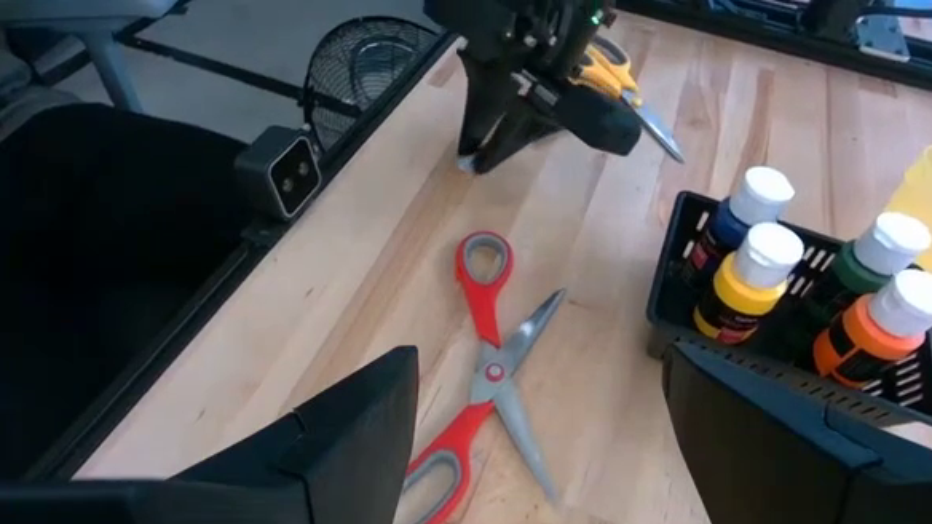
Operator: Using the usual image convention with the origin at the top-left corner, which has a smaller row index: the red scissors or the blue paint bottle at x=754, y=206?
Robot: The blue paint bottle.
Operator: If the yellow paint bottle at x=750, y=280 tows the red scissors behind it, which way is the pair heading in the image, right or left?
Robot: Right.
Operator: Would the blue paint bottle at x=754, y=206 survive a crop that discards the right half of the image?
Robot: No.
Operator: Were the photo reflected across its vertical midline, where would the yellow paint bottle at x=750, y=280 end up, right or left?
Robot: Left.
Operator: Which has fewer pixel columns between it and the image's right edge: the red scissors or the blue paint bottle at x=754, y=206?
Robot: The blue paint bottle.
